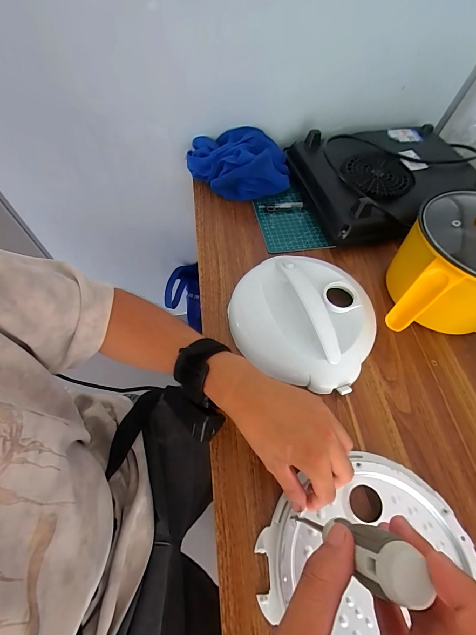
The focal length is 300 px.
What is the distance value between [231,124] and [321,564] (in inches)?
31.51

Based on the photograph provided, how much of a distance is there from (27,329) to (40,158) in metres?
1.04

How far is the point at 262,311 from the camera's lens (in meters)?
0.42

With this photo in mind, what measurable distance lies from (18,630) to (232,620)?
0.550ft

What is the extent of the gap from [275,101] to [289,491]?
0.68 metres

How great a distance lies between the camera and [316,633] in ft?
0.43

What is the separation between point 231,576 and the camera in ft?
0.94

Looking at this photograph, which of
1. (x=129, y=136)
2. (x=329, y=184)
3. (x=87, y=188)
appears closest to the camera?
(x=329, y=184)

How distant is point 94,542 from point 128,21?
627 mm

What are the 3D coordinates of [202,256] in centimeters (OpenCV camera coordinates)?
(-5.9, -10.1, 50.6)

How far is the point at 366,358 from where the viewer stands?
1.337 ft

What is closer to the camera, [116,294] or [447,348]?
[116,294]

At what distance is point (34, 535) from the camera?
0.818ft

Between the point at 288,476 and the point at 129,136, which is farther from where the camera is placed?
the point at 129,136

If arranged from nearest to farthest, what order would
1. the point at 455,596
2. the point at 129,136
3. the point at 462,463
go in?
the point at 455,596, the point at 462,463, the point at 129,136

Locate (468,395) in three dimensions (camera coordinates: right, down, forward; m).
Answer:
(0.298, 0.101, 0.394)

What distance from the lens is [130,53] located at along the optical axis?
1.654ft

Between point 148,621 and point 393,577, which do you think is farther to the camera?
point 148,621

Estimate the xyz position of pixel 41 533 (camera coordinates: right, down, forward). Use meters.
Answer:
(-0.165, 0.181, 0.255)

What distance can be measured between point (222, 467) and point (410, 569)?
0.23 meters

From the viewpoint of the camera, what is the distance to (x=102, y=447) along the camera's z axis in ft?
1.49

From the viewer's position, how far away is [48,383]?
310mm

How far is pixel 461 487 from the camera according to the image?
0.34m
